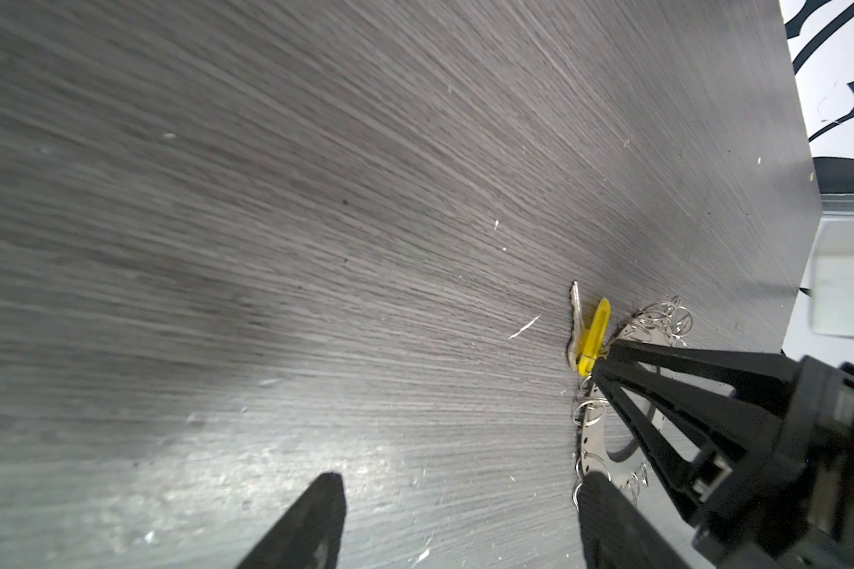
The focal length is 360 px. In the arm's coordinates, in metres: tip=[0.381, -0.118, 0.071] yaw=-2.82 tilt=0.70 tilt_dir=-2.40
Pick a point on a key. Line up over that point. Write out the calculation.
Key: at (577, 322)
Where the gripper would land: (360, 403)
Offset right in the picture ≈ 0.139 m
Offset up in the picture ≈ 0.006 m
Picture right, in the arm's axes = (cos(yaw), sin(yaw)) = (cos(-2.82), sin(-2.82)) = (-0.949, -0.316)
Picture up, in the arm's axes = (-sin(yaw), cos(yaw)) = (0.316, -0.949)
Move = offset right × picture right + offset up × picture up = 0.139 × (-0.949, -0.316) + 0.006 × (0.316, -0.949) = (-0.130, -0.050) m
Target = tip + move = (0.381, -0.118) + (-0.130, -0.050) = (0.251, -0.168) m
Length of the move = √((-0.130)² + (-0.050)²) = 0.139 m
Lined up before the move (within 0.02 m)? 0.139 ≥ 0.02, so no
